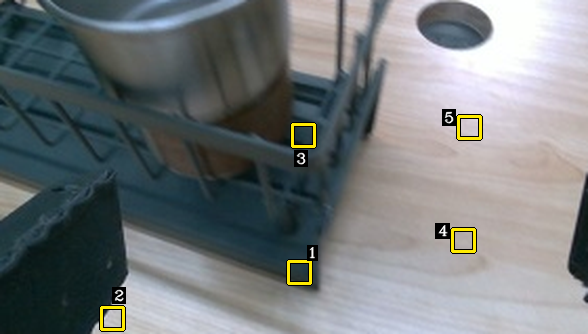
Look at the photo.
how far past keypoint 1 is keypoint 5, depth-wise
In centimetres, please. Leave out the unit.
5.2
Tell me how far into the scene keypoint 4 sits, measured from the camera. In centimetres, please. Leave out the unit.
21.7
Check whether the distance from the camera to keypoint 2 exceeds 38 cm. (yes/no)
no
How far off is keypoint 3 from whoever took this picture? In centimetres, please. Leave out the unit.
21.5
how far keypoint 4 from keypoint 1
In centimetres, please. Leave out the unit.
8.1
